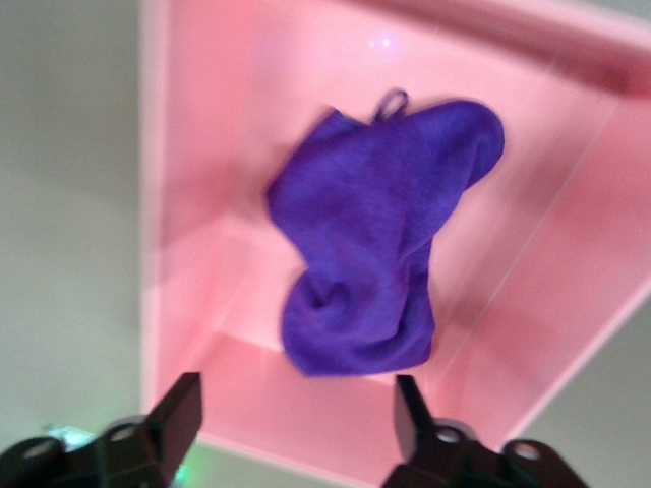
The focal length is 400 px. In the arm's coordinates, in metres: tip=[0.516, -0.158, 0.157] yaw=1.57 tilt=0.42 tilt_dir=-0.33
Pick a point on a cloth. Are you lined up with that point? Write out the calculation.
Cloth: pixel (381, 255)
Spot straight below the gripper: (336, 244)
Offset right in the image ≈ 0.031 m
Offset up in the image ≈ -0.003 m
Image right, in the arm's axes = (cos(yaw), sin(yaw)) = (cos(1.57), sin(1.57)) = (0.001, 1.000)
Image up, in the arm's axes = (-sin(yaw), cos(yaw)) = (-1.000, 0.001)
Move = offset right * image right + offset up * image up = 0.031 * (0.001, 1.000) + (-0.003) * (-1.000, 0.001) = (0.003, 0.031) m
Goal = tip + move = (0.516, -0.158) + (0.003, 0.031) = (0.519, -0.127) m
Distance to move = sqrt(0.003^2 + 0.031^2) = 0.031 m
Lined up (within 0.02 m)? 0.031 >= 0.02, so no
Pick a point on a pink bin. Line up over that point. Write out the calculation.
Pink bin: pixel (570, 295)
Spot straight below the gripper: (336, 244)
Offset right in the image ≈ 0.140 m
Offset up in the image ≈ -0.005 m
Image right, in the arm's axes = (cos(yaw), sin(yaw)) = (cos(1.57), sin(1.57)) = (0.001, 1.000)
Image up, in the arm's axes = (-sin(yaw), cos(yaw)) = (-1.000, 0.001)
Move = offset right * image right + offset up * image up = 0.140 * (0.001, 1.000) + (-0.005) * (-1.000, 0.001) = (0.005, 0.140) m
Goal = tip + move = (0.516, -0.158) + (0.005, 0.140) = (0.521, -0.018) m
Distance to move = sqrt(0.005^2 + 0.140^2) = 0.140 m
Lined up to begin with (within 0.02 m)? 0.140 >= 0.02, so no
